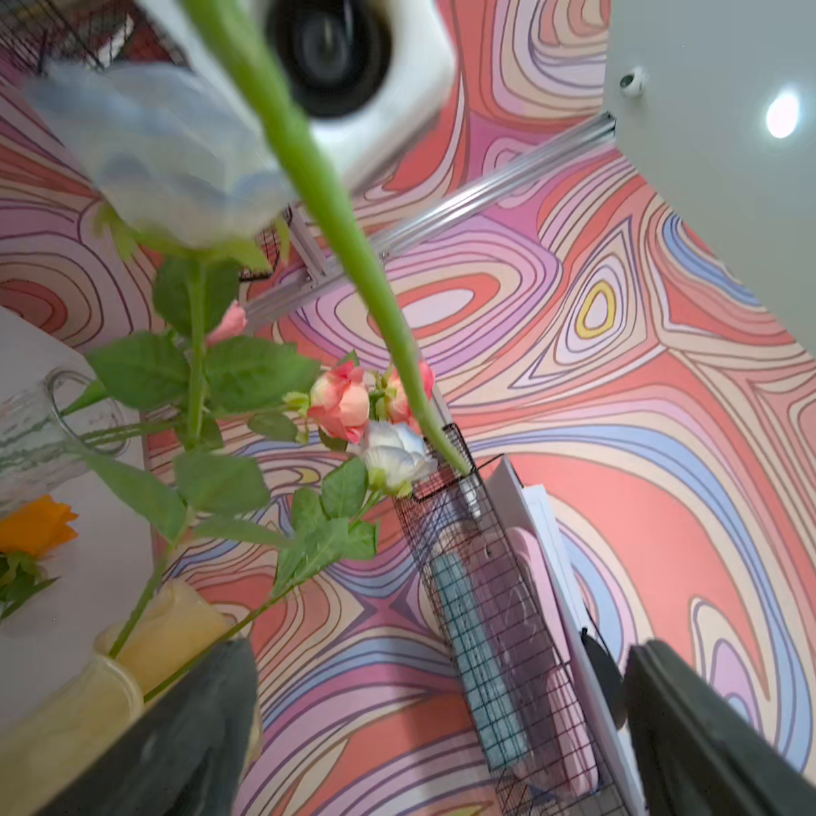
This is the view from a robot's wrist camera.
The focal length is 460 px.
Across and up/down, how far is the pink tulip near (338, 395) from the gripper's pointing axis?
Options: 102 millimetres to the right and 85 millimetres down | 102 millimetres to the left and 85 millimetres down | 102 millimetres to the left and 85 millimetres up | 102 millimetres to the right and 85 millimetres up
102 millimetres to the left and 85 millimetres down
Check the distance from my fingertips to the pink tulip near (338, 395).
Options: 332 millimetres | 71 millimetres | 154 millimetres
332 millimetres
